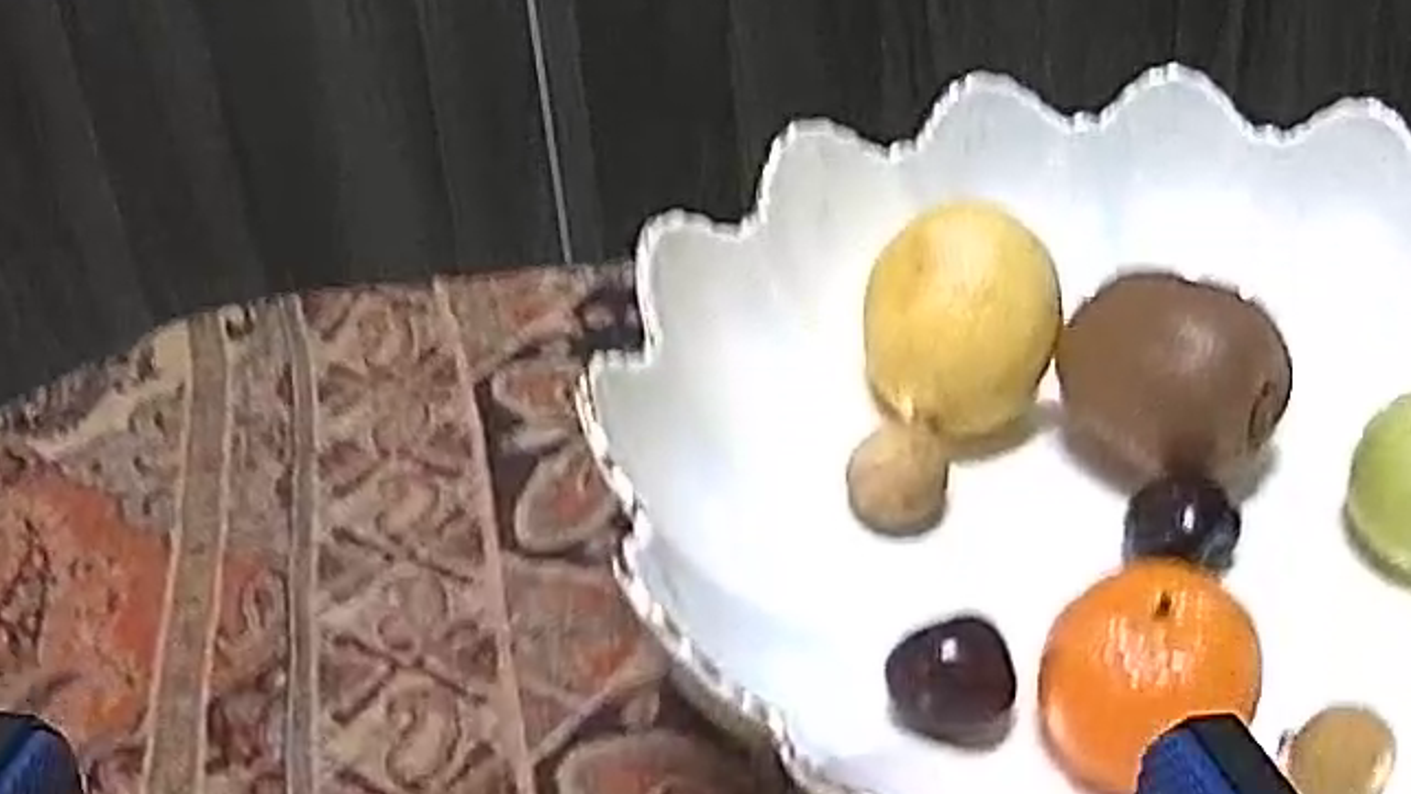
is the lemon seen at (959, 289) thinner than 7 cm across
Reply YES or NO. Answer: YES
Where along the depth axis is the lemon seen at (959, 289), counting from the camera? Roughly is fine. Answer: roughly 33 cm
